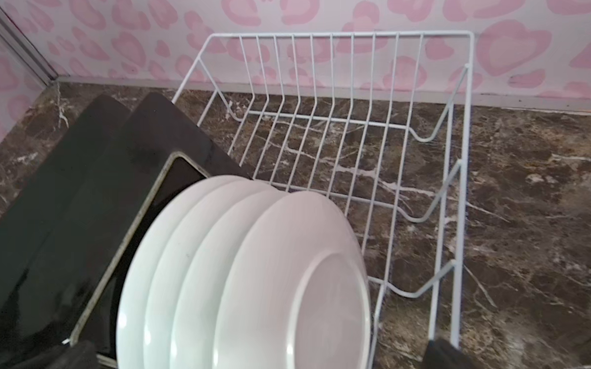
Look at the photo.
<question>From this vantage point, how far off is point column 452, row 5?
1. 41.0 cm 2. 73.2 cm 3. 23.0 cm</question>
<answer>1</answer>
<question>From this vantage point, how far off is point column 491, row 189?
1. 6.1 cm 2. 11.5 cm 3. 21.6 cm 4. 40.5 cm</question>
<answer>4</answer>
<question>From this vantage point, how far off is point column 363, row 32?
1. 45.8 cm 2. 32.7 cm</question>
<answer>1</answer>
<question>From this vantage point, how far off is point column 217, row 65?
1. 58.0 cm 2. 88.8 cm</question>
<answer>1</answer>
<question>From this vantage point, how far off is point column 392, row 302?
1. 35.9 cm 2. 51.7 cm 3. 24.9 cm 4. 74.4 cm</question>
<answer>1</answer>
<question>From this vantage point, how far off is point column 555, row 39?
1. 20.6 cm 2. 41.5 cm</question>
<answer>2</answer>
